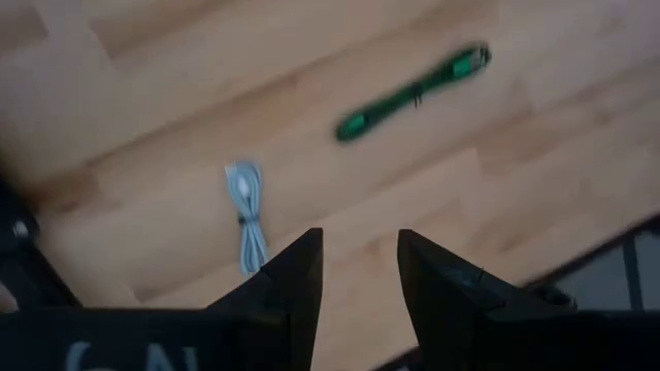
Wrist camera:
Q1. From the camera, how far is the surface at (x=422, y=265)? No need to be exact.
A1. Roughly 0.08 m

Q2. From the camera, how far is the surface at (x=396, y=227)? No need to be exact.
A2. Roughly 0.36 m

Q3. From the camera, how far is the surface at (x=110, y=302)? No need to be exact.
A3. Roughly 0.31 m

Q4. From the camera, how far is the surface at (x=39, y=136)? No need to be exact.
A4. Roughly 0.26 m

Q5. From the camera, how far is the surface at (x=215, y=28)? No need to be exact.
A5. Roughly 0.28 m

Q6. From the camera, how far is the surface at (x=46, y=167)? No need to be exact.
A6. Roughly 0.27 m

